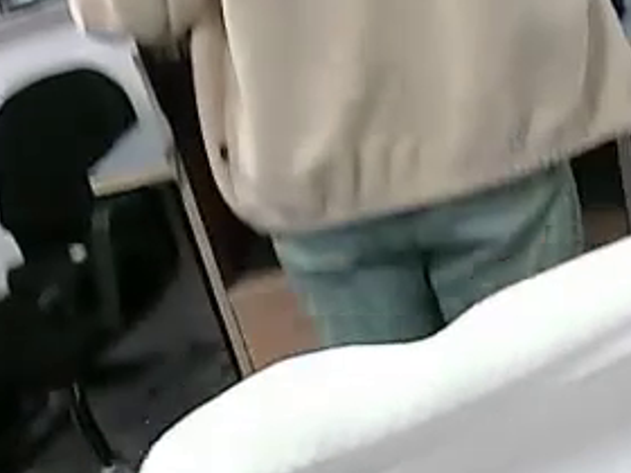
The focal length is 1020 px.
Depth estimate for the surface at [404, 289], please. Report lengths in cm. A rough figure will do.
104 centimeters.
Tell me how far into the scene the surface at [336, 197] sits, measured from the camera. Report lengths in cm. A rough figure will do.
96 centimeters.
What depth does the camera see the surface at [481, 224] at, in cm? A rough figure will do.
97 centimeters.
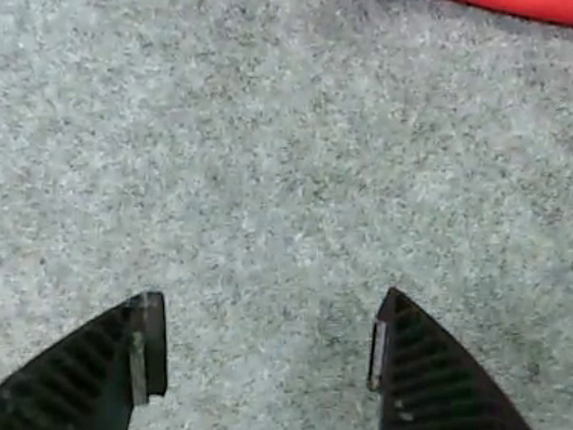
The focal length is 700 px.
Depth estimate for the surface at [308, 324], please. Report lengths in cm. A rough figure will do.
19 centimeters.
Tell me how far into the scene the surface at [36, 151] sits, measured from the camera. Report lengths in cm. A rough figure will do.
18 centimeters.
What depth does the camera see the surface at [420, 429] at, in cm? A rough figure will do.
10 centimeters.
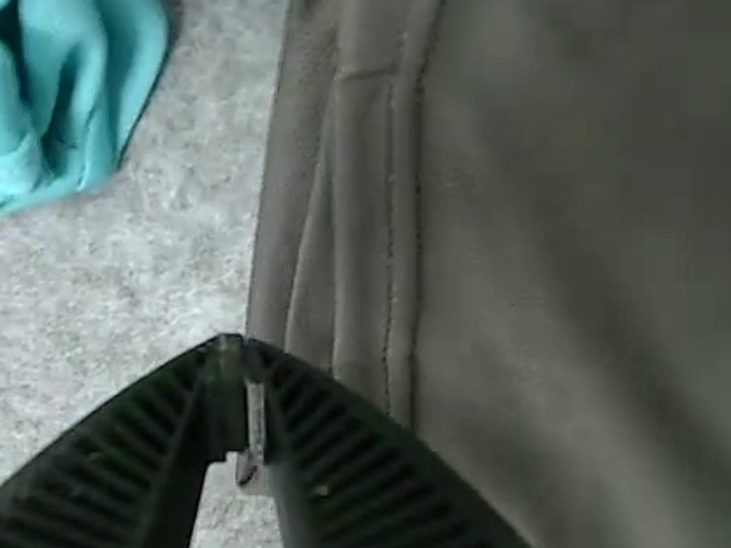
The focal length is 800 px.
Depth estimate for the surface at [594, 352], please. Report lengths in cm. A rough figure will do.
18 centimeters.
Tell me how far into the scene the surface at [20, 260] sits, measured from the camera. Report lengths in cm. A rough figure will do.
16 centimeters.
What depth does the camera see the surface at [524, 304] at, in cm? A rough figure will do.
18 centimeters.
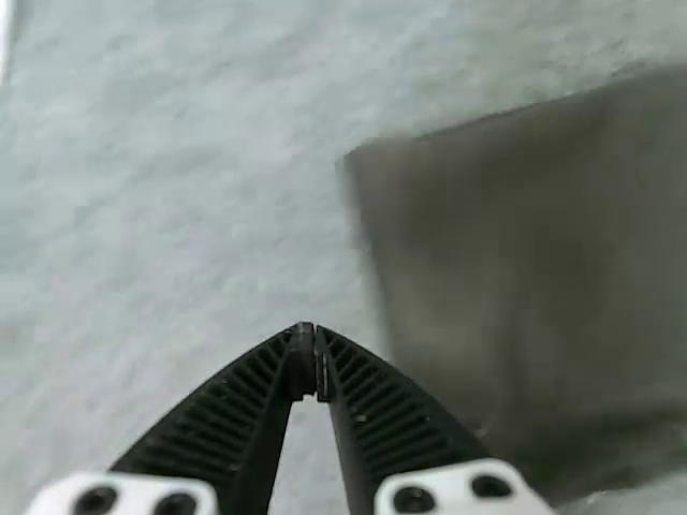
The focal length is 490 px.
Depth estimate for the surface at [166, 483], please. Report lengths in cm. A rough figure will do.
8 centimeters.
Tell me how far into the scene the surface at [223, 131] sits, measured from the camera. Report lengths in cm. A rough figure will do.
19 centimeters.
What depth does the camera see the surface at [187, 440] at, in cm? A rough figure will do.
9 centimeters.
